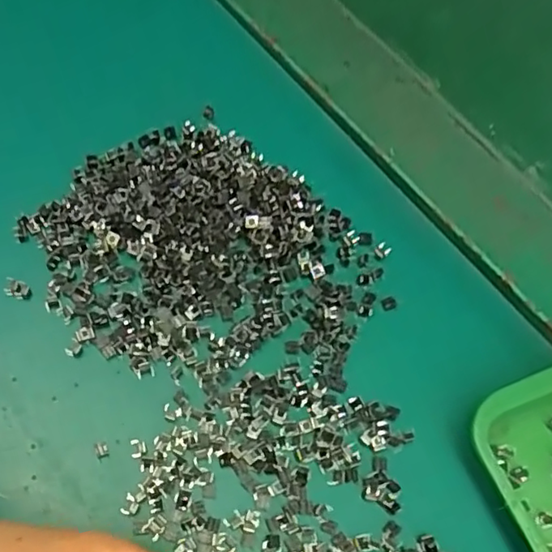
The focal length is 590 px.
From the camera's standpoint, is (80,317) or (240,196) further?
(240,196)

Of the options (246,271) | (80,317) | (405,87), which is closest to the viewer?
(80,317)

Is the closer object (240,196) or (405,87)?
(240,196)

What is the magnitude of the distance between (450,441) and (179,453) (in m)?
0.13

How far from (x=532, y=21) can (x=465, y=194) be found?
141 millimetres

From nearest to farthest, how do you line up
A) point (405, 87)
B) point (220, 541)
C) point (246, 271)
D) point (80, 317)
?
point (220, 541), point (80, 317), point (246, 271), point (405, 87)

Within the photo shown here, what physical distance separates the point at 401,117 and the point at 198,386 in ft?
0.65

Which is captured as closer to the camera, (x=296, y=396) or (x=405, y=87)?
(x=296, y=396)

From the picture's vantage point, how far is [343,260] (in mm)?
344

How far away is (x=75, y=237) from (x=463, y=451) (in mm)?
227

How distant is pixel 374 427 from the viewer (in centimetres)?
30.1

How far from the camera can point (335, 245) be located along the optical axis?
1.139 feet

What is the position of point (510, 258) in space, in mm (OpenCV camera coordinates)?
(117, -4, 356)

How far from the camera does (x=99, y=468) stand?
0.26m

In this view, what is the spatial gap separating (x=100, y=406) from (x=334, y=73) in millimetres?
251

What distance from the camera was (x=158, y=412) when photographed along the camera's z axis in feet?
0.93

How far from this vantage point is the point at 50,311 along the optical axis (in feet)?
0.97

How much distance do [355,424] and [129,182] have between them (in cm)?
17.5

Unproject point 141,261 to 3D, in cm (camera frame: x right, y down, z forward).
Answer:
(-7.4, -0.7, 31.7)

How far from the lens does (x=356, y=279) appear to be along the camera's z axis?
34.0 cm

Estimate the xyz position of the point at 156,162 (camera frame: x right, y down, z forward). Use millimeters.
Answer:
(-70, -62, 343)

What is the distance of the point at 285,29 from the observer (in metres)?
0.41

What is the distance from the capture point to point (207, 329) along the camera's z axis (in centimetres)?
30.8
